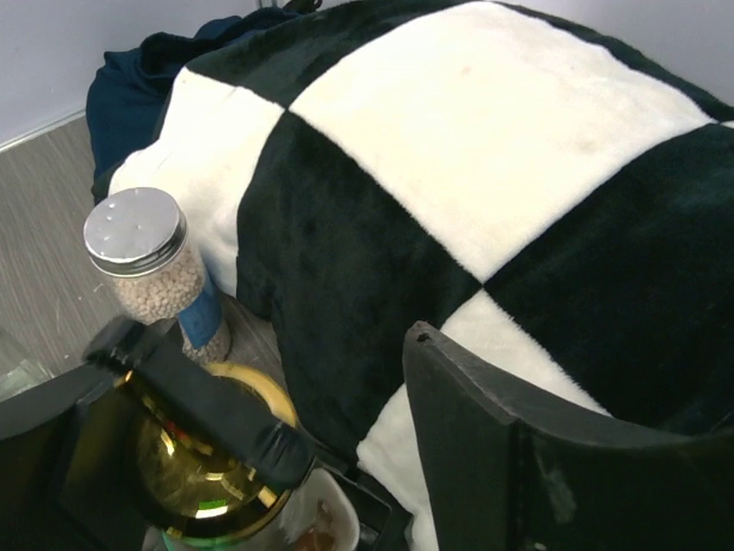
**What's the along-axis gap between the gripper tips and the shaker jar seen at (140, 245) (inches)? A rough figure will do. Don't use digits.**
four inches

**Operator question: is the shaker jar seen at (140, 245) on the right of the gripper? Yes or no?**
no

